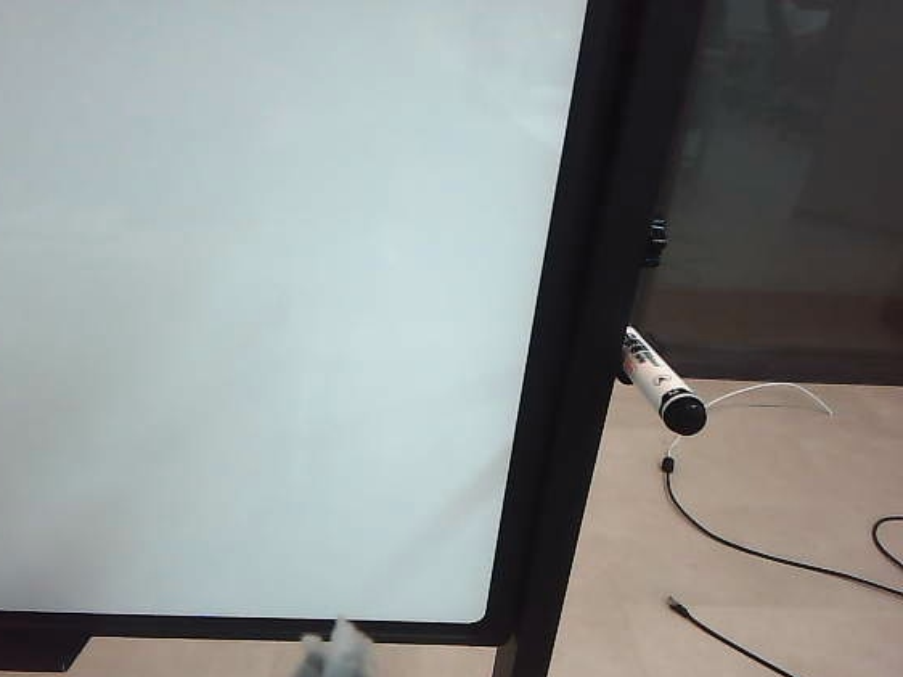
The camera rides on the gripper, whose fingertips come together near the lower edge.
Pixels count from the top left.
Query: How far across, left or right, is the whiteboard at [212, 307] from the jaws?
Result: 7.3 cm to the left or so.
Query: Along the gripper's pointing direction, how far is the fingertip plane from the whiteboard at [212, 307]?
Result: It's 21.4 cm.
Query: how far left or right do the fingers have to go to be in line with the pen at [656, 386]
Result: Roughly 10.3 cm to the right.
Query: How far in front of the end effector tip, along its axis, is the pen at [656, 386]?
Result: About 17.4 cm along the axis.
